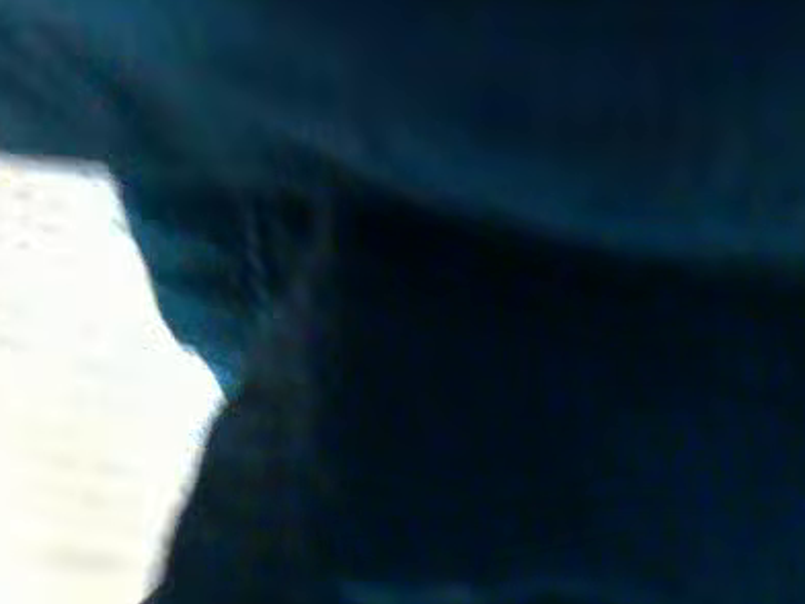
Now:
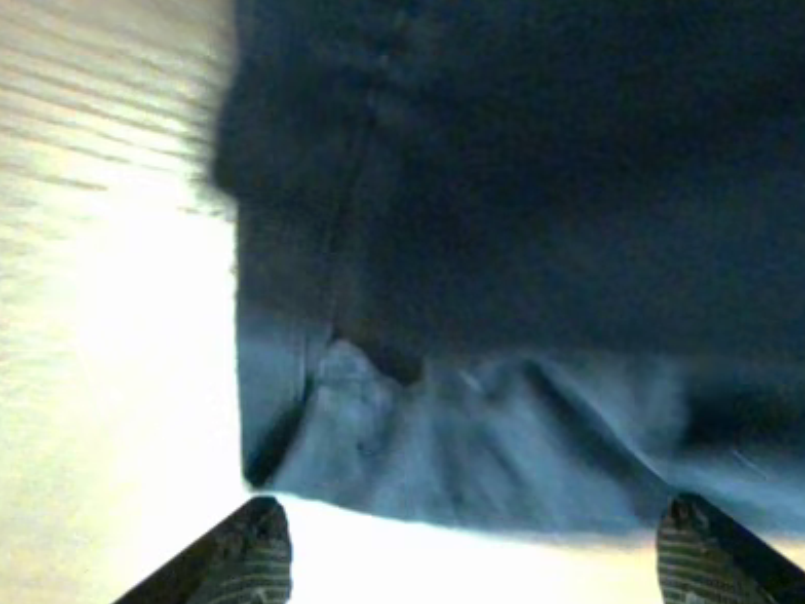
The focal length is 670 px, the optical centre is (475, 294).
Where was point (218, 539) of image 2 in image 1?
on the gripper
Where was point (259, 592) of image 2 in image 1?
on the gripper
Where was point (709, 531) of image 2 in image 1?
on the gripper
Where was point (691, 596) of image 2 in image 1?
on the gripper
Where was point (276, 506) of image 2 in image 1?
on the gripper
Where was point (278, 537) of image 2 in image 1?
on the gripper
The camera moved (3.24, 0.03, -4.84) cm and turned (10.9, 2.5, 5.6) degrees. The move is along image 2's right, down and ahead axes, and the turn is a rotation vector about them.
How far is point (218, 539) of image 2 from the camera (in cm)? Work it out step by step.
Match in image 1: it moves with the camera, so can't triangulate
Depth by eye ~ 7.7 cm
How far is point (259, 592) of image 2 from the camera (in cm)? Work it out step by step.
Match in image 1: it moves with the camera, so can't triangulate
Depth by eye ~ 8.5 cm
